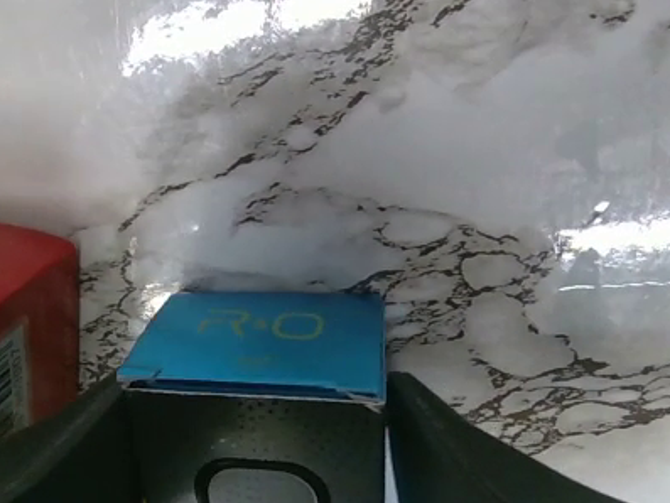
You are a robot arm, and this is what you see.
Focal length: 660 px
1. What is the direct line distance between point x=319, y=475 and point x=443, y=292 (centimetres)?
4.9 cm
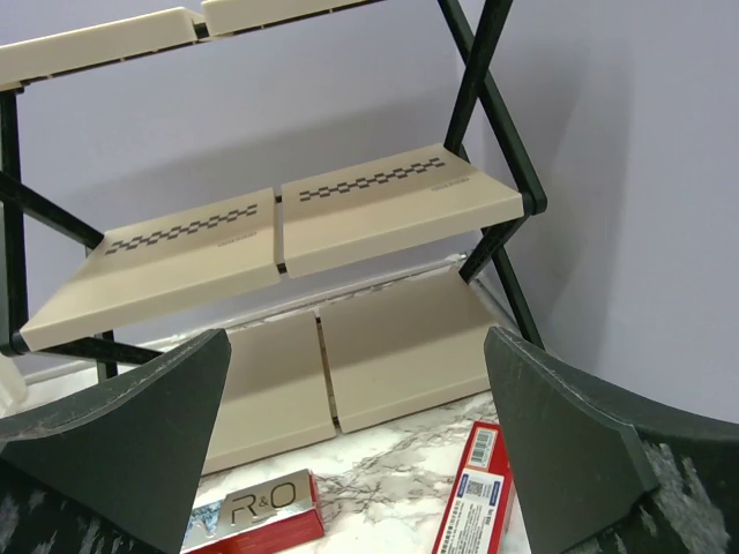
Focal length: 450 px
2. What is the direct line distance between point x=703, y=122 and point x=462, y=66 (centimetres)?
42.5 cm
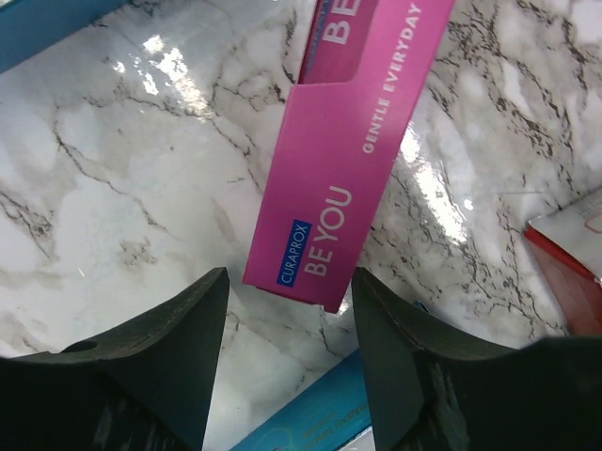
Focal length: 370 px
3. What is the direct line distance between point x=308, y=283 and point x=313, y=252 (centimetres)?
1.1 cm
